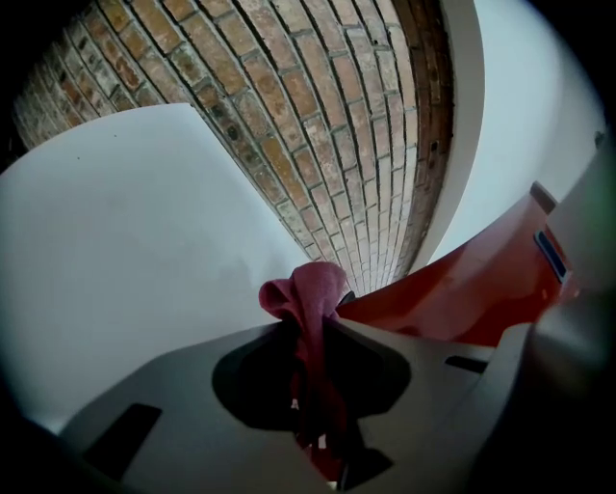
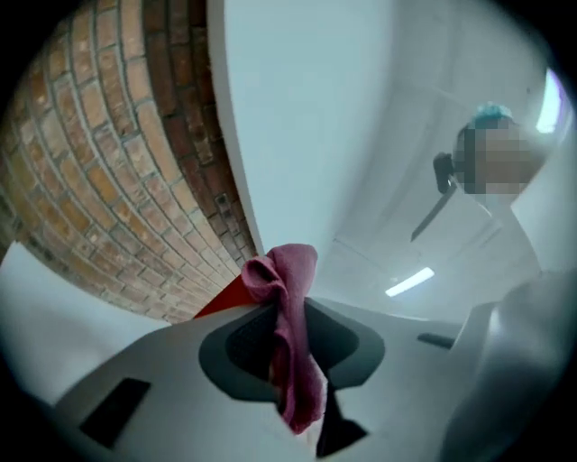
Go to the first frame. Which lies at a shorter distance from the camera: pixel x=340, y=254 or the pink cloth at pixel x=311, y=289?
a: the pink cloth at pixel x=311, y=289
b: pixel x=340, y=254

a

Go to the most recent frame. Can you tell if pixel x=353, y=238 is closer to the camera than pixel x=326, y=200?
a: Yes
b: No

b

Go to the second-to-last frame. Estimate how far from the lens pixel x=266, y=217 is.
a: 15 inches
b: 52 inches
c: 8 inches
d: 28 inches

a

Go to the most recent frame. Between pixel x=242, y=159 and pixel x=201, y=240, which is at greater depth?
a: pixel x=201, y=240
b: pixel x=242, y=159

a

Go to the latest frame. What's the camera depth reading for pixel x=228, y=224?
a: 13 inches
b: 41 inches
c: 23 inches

c

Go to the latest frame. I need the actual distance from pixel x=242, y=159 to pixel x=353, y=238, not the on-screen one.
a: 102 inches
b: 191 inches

a

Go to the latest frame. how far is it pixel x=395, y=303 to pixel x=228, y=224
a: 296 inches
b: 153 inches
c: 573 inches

b

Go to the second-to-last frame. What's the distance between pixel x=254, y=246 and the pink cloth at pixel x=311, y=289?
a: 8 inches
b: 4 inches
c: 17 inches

a

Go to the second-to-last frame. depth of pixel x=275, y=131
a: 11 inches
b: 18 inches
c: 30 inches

a

